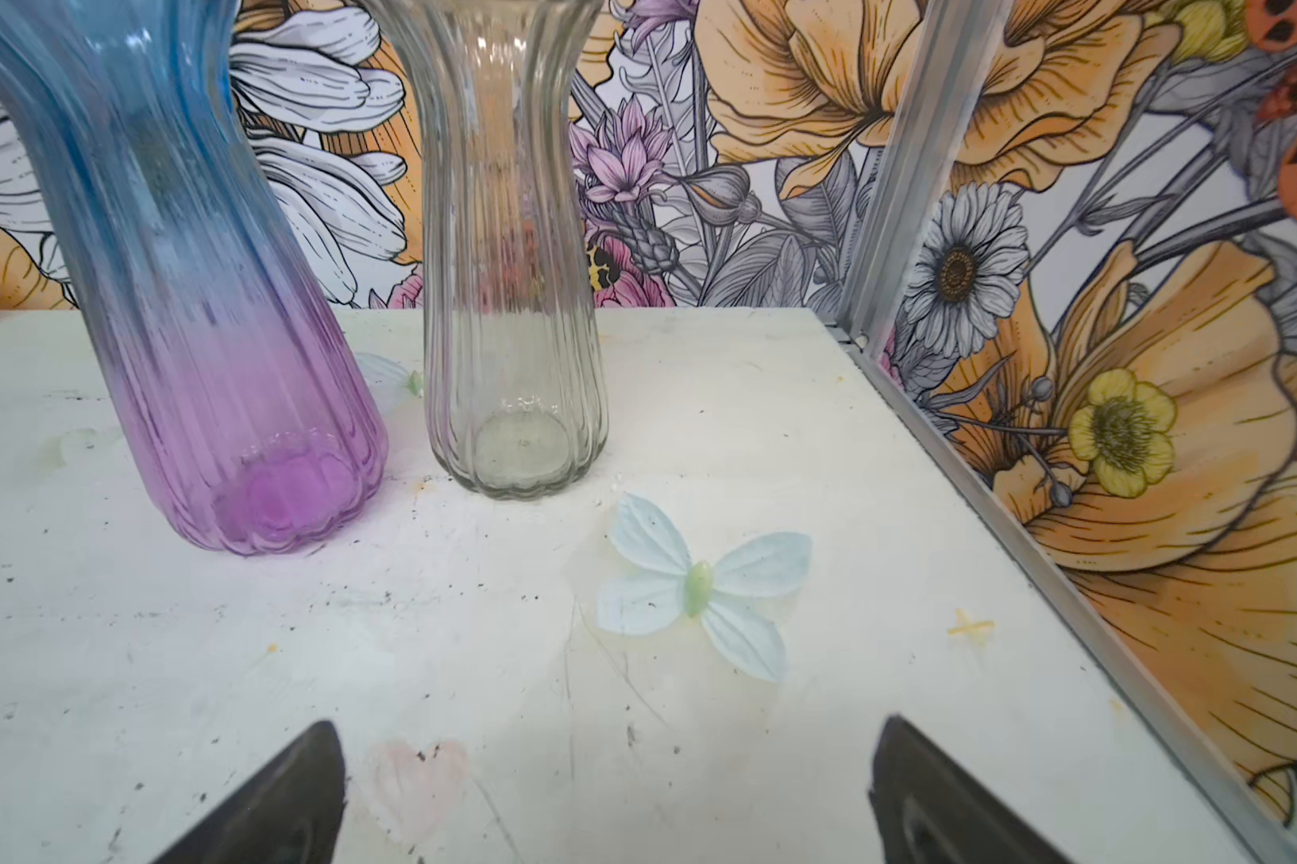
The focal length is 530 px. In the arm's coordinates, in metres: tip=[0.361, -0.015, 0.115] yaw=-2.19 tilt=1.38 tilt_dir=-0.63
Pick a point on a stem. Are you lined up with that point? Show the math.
Stem: at (1213, 229)
Where the gripper would land if lowered straight down: below the image
Offset right in the image ≈ 0.289 m
Offset up in the image ≈ 0.212 m
Image right, in the arm's axes = (cos(yaw), sin(yaw)) = (cos(-2.19), sin(-2.19)) = (-0.580, -0.814)
Image up, in the arm's axes = (-sin(yaw), cos(yaw)) = (0.814, -0.580)
Move = offset right · image right + offset up · image up = 0.289 · (-0.580, -0.814) + 0.212 · (0.814, -0.580) = (0.005, -0.358) m
New position = tip + move = (0.361, -0.015) + (0.005, -0.358) = (0.366, -0.373) m
Distance to move = √(0.005² + (-0.358)²) = 0.358 m
Lined up (within 0.02 m)? 0.358 ≥ 0.02, so no
